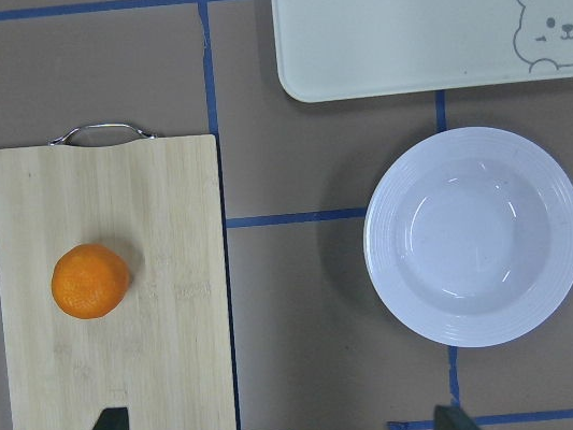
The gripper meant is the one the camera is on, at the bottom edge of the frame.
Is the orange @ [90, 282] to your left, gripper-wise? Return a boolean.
true
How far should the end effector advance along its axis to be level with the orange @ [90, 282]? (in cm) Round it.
about 30 cm
